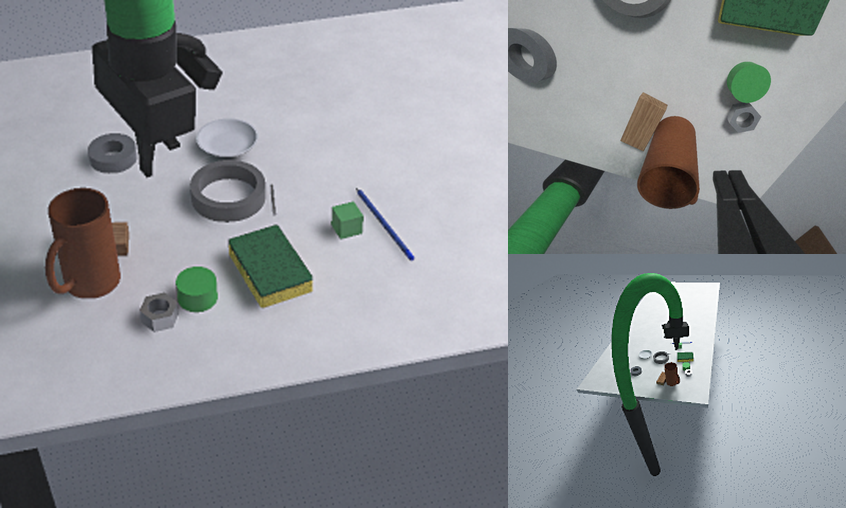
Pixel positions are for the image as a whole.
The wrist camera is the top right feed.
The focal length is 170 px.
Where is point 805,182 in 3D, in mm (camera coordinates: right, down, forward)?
(1102, 475, 1456)

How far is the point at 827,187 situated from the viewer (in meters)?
1.469

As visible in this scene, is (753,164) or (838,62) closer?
(838,62)

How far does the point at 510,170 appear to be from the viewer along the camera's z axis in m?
1.609

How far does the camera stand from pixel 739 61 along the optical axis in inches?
8.85

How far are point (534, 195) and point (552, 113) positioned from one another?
208.8 cm

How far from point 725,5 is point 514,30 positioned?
25.2cm

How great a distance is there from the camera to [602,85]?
25.2 centimetres

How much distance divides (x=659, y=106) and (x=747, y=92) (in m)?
0.118

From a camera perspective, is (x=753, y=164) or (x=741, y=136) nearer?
(x=741, y=136)

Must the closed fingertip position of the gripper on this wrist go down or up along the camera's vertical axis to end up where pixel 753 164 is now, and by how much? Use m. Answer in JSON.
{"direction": "down", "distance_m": 0.037}

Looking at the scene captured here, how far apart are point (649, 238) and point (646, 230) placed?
17.9 centimetres

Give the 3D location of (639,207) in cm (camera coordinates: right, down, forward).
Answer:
(-39.1, 83.3, 175.2)

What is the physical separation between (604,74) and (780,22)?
0.227m

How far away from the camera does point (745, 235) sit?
0.068 m

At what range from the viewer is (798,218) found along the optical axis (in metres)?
1.683

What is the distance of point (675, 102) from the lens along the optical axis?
0.846ft

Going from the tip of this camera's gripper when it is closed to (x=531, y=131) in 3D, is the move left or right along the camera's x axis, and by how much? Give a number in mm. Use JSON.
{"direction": "left", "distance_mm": 289}

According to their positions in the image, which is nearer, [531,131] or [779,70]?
[779,70]

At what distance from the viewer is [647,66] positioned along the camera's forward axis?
23.5cm

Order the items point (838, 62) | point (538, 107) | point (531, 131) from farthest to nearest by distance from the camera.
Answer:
point (531, 131), point (538, 107), point (838, 62)

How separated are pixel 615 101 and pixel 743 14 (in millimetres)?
202

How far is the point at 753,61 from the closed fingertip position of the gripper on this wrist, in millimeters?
180

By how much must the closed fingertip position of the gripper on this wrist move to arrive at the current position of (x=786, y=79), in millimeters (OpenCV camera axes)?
(119, -94, 127)

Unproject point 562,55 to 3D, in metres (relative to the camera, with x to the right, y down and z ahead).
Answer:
(-0.160, -0.099, 0.235)

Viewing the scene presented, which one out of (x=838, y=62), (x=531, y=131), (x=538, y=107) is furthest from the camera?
(x=531, y=131)

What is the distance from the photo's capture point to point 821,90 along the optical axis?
236 millimetres
